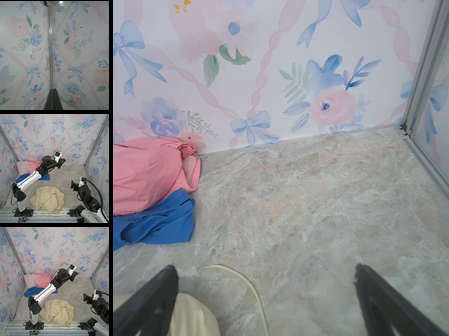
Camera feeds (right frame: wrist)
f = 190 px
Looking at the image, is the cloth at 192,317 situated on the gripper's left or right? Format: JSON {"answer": "left"}
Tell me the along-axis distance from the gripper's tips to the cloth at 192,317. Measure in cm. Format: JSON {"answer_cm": 11.0}
